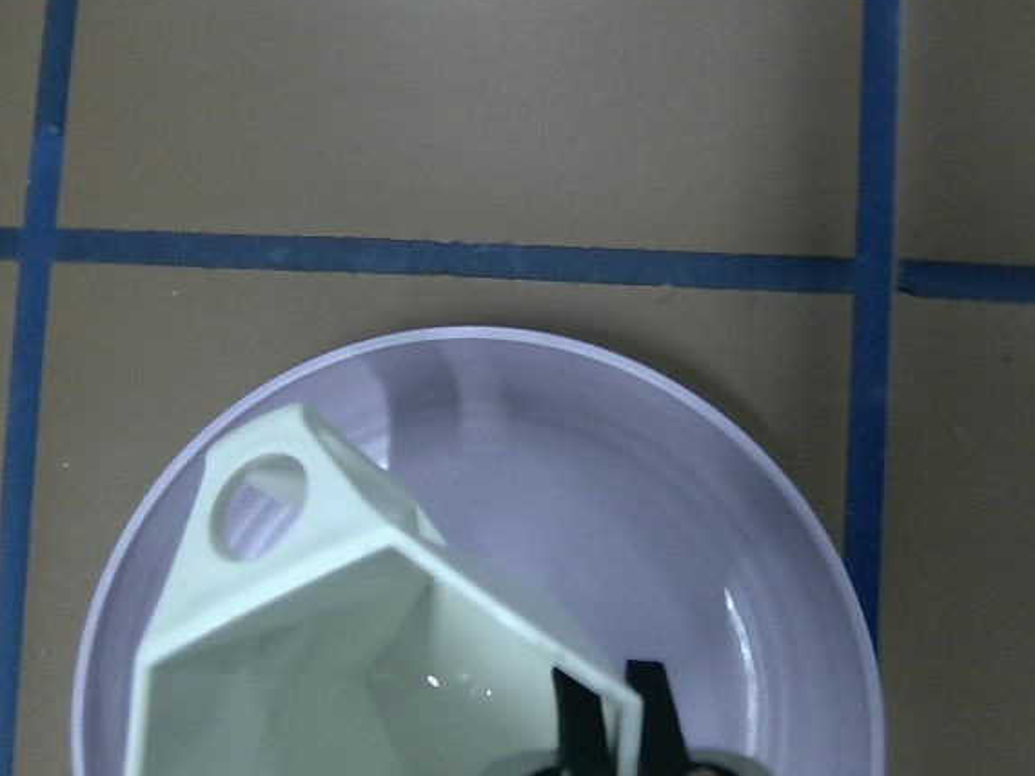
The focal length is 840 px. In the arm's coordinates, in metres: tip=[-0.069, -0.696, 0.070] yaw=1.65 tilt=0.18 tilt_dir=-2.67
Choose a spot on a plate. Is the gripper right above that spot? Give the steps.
Plate: at (560, 462)
Spot straight below the gripper: (618, 631)
Error right in the picture ≈ -0.014 m
Error up in the picture ≈ 0.045 m
Picture right, in the arm's axes = (cos(yaw), sin(yaw)) = (cos(1.65), sin(1.65)) = (-0.079, 0.997)
Picture up, in the arm's axes = (-sin(yaw), cos(yaw)) = (-0.997, -0.079)
Move = error right × picture right + error up × picture up = -0.014 × (-0.079, 0.997) + 0.045 × (-0.997, -0.079) = (-0.044, -0.018) m
New position = tip + move = (-0.069, -0.696) + (-0.044, -0.018) = (-0.113, -0.714) m
Distance to move = √((-0.044)² + (-0.018)²) = 0.048 m
Lined up (within 0.02 m)? 0.048 ≥ 0.02, so no
